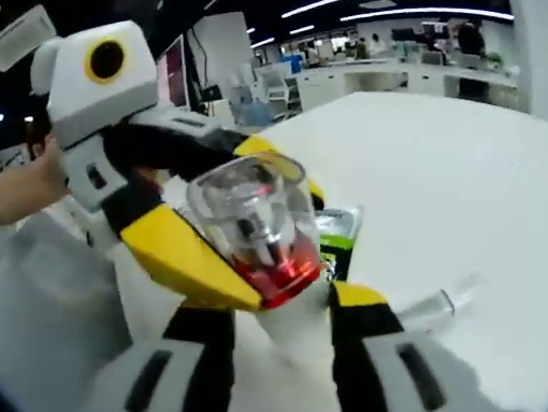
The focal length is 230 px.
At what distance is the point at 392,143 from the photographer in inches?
16.82

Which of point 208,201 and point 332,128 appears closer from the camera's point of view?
point 208,201

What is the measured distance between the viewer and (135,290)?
0.850 feet

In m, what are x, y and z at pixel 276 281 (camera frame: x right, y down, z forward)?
(0.001, 0.025, 0.073)

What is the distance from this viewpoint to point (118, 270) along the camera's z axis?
11.86 inches

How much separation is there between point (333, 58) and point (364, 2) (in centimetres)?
182.1

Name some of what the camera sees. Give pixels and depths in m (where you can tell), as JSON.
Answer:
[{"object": "green sachet", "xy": [337, 240], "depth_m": 0.257}, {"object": "small clear tube", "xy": [438, 303]}]

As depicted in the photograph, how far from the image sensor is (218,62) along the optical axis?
12.491 ft

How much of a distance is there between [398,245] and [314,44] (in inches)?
226.58

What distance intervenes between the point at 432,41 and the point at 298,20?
3.402 meters

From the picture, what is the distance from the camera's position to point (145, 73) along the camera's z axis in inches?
4.24

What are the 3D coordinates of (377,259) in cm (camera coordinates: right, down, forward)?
(11.0, 6.0, 22.0)

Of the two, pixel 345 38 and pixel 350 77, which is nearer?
pixel 350 77

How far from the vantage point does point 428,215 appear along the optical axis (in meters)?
0.243

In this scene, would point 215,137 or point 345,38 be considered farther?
point 345,38

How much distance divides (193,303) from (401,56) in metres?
5.612

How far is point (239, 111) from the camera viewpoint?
11.793ft

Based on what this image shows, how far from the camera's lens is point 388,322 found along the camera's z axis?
0.231ft
